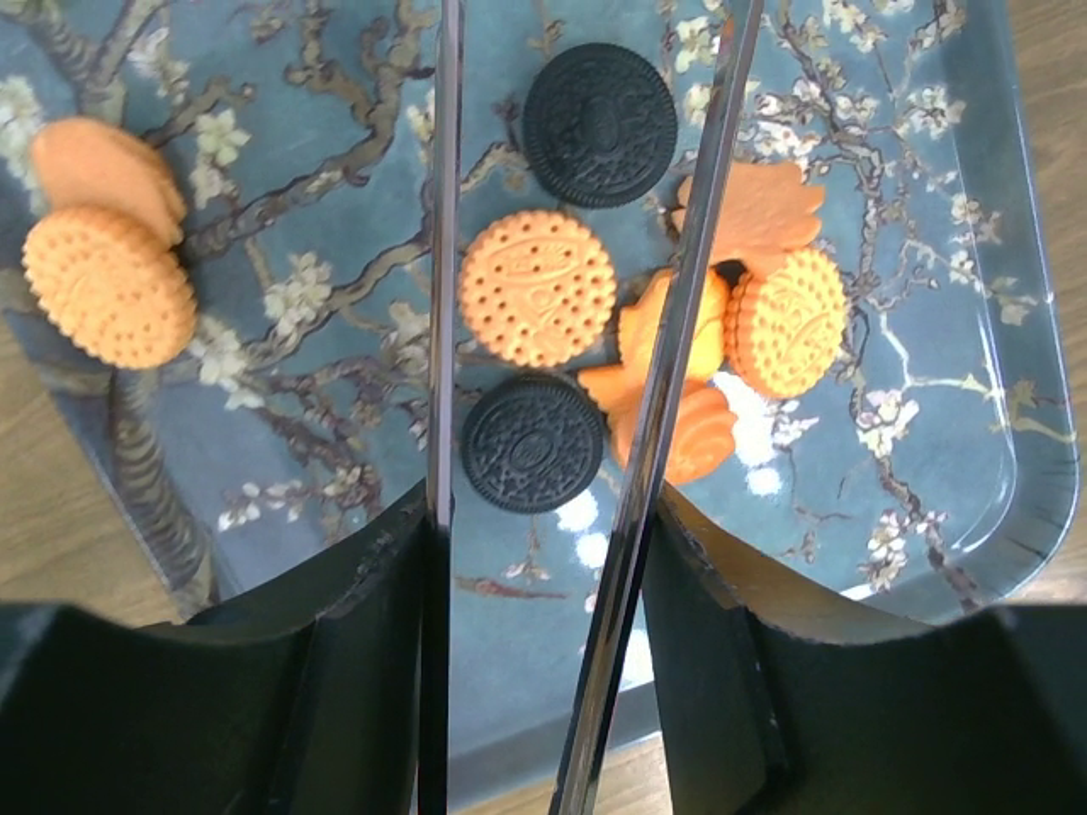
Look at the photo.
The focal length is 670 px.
> Any idea how wide the round orange cookie near 537,275 is in cm?
A grasp on the round orange cookie near 537,275 requires a jaw opening of about 5 centimeters.
> How wide is the black cookie near 602,126, for grasping purposes in cm?
The width of the black cookie near 602,126 is 5 centimeters.
> distance from camera to the black cookie near 602,126 in cm?
The z-distance from the camera to the black cookie near 602,126 is 19 centimeters.
